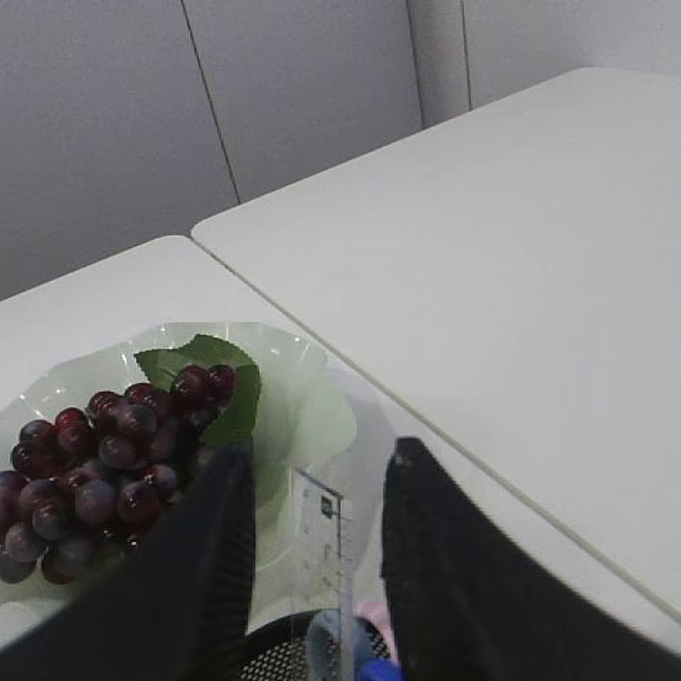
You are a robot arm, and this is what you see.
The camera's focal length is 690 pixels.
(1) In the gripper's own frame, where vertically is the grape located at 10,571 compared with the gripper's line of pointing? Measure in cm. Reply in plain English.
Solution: Target offset 16.9 cm down.
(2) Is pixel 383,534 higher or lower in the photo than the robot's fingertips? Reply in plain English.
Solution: In the photo, pixel 383,534 appears lower than the robot's fingertips.
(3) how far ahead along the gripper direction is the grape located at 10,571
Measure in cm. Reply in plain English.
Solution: That'd be 15.0 cm.
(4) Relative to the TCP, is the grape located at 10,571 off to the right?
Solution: No.
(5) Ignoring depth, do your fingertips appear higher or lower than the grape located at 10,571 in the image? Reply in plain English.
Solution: In the image, the fingertips appear higher than the grape located at 10,571.
